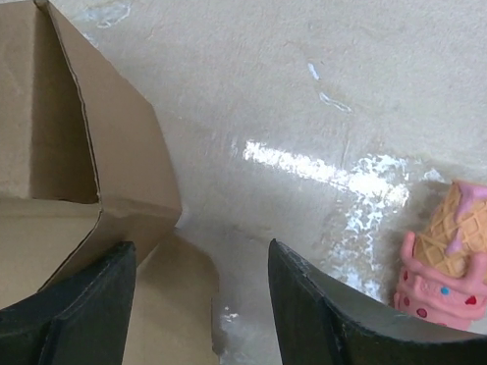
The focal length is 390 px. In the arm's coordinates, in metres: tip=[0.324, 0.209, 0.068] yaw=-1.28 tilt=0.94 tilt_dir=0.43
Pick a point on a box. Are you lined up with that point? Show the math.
Box: at (68, 177)
Going straight down, the gripper lands at: (219, 242)
Offset right in the image ~ -0.037 m
Offset up in the image ~ 0.025 m
Image right, in the arm's axes = (cos(yaw), sin(yaw)) = (cos(-1.28), sin(-1.28)) = (0.287, -0.958)
Image up, in the arm's axes = (-sin(yaw), cos(yaw)) = (0.958, 0.287)
Move = offset right * image right + offset up * image up = -0.037 * (0.287, -0.958) + 0.025 * (0.958, 0.287) = (0.013, 0.043) m
New position = tip + move = (0.324, 0.209) + (0.013, 0.043) = (0.337, 0.252) m
Length of the move = sqrt(0.013**2 + 0.043**2) = 0.045 m
Lined up (within 0.02 m)? 0.045 >= 0.02, so no
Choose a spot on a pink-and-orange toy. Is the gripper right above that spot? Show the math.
Pink-and-orange toy: at (447, 285)
Going straight down, the gripper lands at: (219, 242)
Offset right in the image ~ 0.096 m
Offset up in the image ~ -0.014 m
Image right, in the arm's axes = (cos(yaw), sin(yaw)) = (cos(-1.28), sin(-1.28)) = (0.287, -0.958)
Image up, in the arm's axes = (-sin(yaw), cos(yaw)) = (0.958, 0.287)
Move = offset right * image right + offset up * image up = 0.096 * (0.287, -0.958) + (-0.014) * (0.958, 0.287) = (0.014, -0.096) m
New position = tip + move = (0.324, 0.209) + (0.014, -0.096) = (0.338, 0.113) m
Length of the move = sqrt(0.014**2 + (-0.096)**2) = 0.097 m
Lined up (within 0.02 m)? 0.097 >= 0.02, so no
